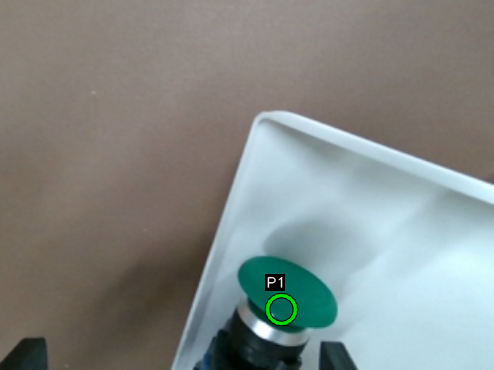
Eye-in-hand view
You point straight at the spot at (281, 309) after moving 3 cm to the right and 2 cm up.
